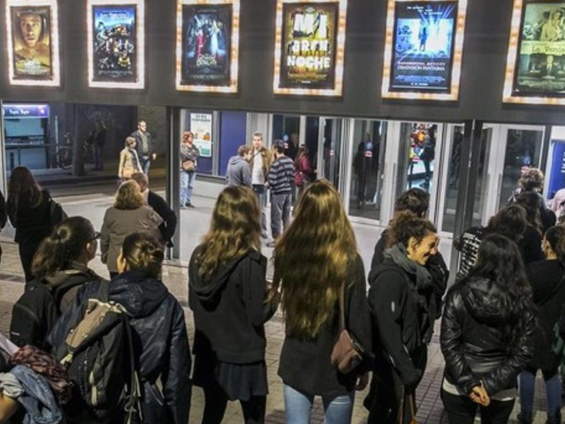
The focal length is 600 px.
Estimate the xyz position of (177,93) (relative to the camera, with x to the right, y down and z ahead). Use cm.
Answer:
(-151, -170, 853)

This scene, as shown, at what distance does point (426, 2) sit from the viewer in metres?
7.07

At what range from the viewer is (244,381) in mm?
3486

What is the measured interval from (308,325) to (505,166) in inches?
343

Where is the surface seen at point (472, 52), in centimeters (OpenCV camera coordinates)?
(219, -184, 702)

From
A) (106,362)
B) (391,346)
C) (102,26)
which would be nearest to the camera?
(106,362)

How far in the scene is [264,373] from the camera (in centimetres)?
353

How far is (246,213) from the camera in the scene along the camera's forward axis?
11.6ft

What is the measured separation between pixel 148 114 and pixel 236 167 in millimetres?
13108

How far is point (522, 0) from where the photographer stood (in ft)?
22.0

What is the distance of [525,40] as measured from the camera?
22.2 feet

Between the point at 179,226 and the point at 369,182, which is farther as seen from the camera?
the point at 369,182

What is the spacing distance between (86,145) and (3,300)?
1424 centimetres

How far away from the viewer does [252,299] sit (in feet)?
11.1

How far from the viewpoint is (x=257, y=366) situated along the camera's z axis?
3.52 metres

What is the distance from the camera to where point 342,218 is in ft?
10.9

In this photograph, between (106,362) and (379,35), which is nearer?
(106,362)

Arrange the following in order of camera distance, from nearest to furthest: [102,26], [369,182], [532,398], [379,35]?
[532,398] → [379,35] → [102,26] → [369,182]

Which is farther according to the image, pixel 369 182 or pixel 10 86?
pixel 369 182

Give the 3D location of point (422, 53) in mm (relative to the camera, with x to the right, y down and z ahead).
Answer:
(1655, -1873, 7164)

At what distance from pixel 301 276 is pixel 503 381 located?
1.32 metres

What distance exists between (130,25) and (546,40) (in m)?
5.47

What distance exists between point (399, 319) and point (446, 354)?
36cm
